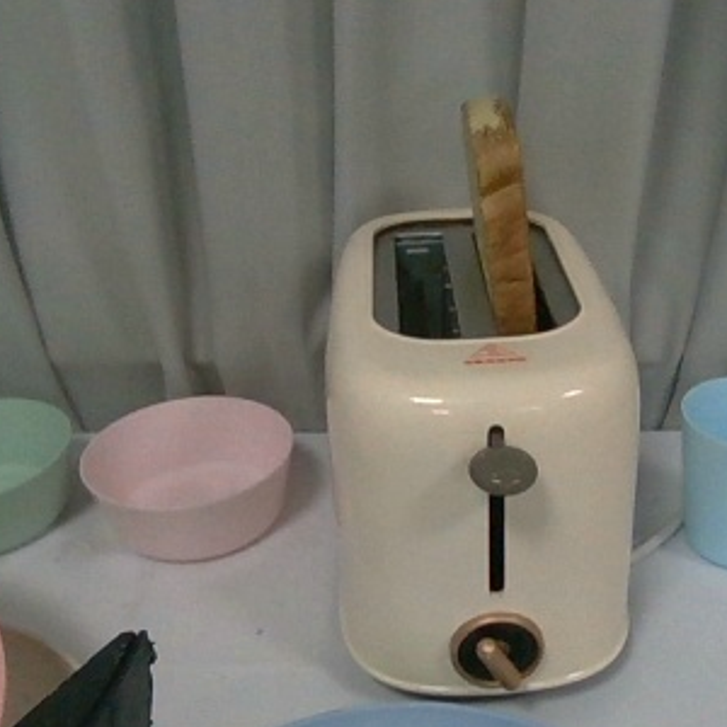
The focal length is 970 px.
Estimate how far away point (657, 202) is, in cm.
53.5
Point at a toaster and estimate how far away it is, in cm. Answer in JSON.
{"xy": [485, 447], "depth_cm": 35.5}
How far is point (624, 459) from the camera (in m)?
0.380
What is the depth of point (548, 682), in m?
0.414
